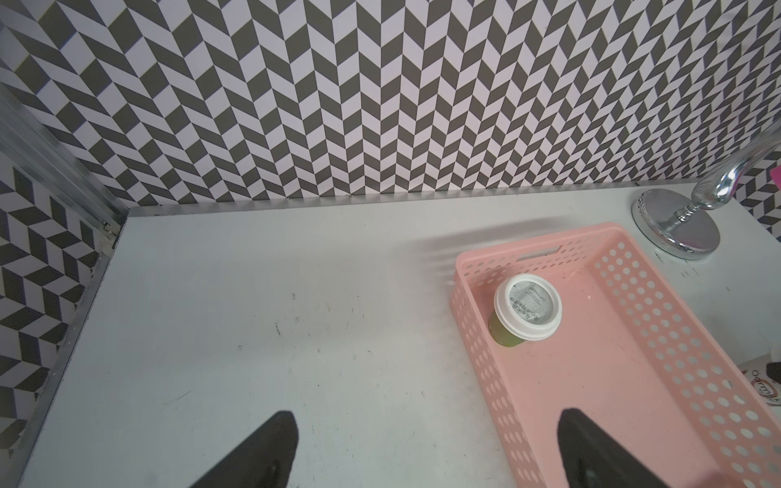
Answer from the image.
In this wrist-cam shot, is the pink basket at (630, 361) on the left or the right side of the fingers? Answer in JSON. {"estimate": "right"}
If we only count the gripper's forward direction, how far is the lid from the fingertips (cm)? Answer in JSON. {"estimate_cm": 19.5}
lateral delta fingertips to the lid
In cm, please. Answer in JSON. Count right as positive. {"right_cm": 13.1}
Along the gripper's pointing direction, would the pink basket lie beyond a 10 cm advance? Answer in JSON. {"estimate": true}
